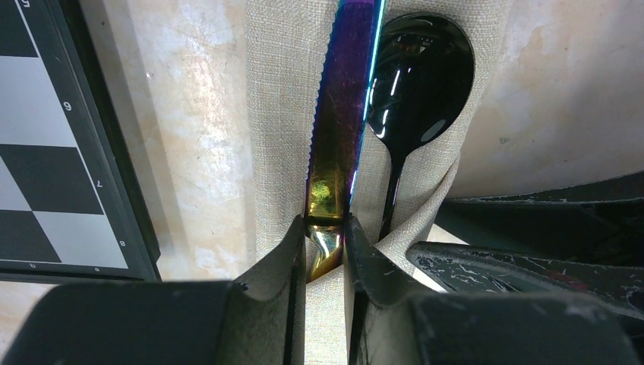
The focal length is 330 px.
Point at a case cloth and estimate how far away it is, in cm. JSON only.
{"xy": [279, 114], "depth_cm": 13.8}
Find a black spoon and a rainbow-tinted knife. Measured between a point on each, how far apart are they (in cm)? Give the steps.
Black spoon: at (416, 76), depth ≈ 12.0 cm
Rainbow-tinted knife: at (345, 114), depth ≈ 12.0 cm
Offset across the image ≈ 3.0 cm
Depth offset = 12.0 − 12.0 = 0.0 cm
Total distance = √(offset across the image² + depth offset²) = √(3.0² + 0.0²) = 3.0 cm
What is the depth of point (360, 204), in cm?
15.4
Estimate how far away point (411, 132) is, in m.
0.132
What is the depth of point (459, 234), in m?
0.162
